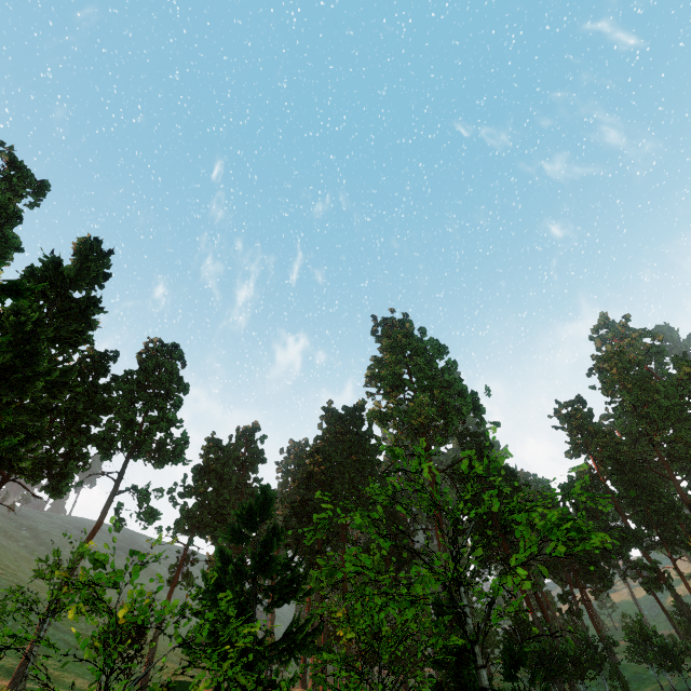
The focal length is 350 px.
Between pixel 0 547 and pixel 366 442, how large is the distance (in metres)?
80.7

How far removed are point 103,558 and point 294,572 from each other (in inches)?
578

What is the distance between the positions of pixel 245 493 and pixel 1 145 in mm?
46671

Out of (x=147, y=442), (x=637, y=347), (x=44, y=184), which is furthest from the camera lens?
(x=637, y=347)

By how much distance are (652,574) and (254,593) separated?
52.3 meters

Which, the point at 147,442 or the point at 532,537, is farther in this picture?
the point at 147,442

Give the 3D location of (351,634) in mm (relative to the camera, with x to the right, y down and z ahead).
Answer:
(341, 16575, 19828)

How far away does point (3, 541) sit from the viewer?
7481cm

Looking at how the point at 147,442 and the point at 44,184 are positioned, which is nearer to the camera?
the point at 147,442

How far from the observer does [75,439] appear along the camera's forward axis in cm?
2731

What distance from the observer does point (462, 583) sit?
14.1 meters

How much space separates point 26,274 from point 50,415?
11.5m

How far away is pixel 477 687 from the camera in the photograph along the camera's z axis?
1912cm

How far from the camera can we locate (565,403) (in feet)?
201

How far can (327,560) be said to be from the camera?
154ft

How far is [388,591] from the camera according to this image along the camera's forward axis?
1424 cm

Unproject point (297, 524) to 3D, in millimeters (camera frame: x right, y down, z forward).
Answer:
(-5471, 20348, 39344)

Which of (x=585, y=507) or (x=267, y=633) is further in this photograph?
(x=585, y=507)

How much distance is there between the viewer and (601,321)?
237 ft

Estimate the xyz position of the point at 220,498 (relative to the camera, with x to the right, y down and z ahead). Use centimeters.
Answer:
(-1489, 1824, 4125)

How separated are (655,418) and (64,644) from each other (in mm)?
79014

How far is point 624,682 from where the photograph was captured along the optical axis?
3653 cm

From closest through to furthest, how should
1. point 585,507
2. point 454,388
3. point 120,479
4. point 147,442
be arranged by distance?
point 147,442, point 120,479, point 454,388, point 585,507
